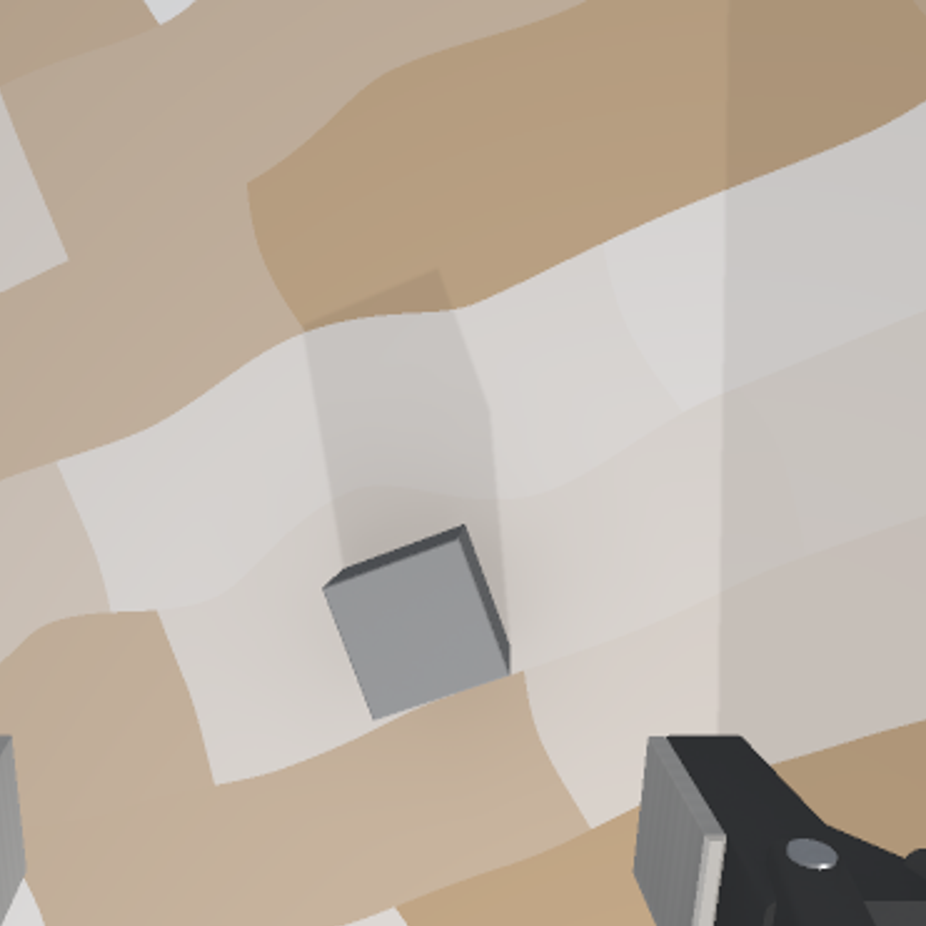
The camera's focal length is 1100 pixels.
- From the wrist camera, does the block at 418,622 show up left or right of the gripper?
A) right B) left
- A
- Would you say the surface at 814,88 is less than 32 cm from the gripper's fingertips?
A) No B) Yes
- B
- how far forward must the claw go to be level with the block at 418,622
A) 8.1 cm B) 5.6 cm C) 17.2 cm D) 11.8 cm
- A
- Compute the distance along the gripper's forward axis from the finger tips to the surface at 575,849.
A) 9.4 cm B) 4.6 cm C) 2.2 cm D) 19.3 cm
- A
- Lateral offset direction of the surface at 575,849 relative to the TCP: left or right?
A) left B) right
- B
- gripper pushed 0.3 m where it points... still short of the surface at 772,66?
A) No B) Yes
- A
